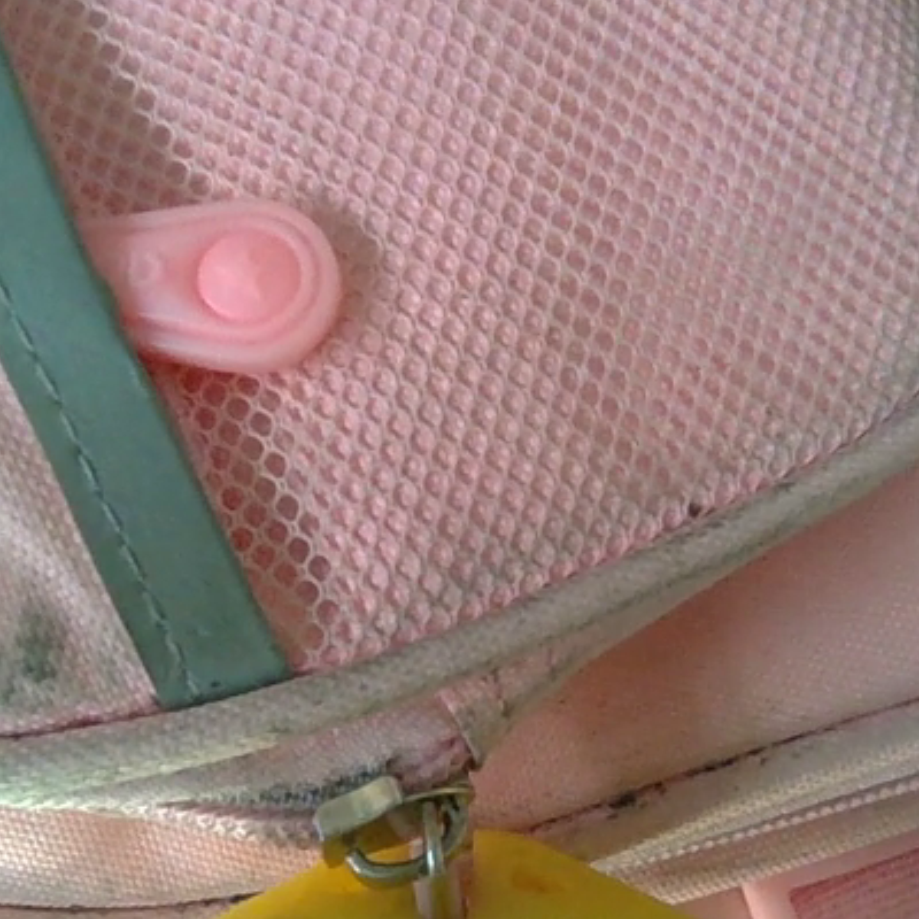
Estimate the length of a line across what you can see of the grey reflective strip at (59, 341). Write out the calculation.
Real span ≈ 1.0 cm
Edges: (3, 367), (116, 315)
Apparent span = sqrt((116 - 3)^2 + (367 - 315)^2) = 124 px
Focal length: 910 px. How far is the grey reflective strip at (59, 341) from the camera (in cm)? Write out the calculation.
Distance from the camera = focal length * real span / apparent span = 910 * 1.0 / 124 = 7.3 cm
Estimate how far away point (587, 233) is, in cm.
8.3
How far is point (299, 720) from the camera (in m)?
0.076
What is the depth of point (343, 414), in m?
0.080
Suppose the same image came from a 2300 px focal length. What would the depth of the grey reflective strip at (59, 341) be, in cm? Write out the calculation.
Distance from the camera = focal length * real span / apparent span = 2300 * 1.0 / 124 = 18.5 cm
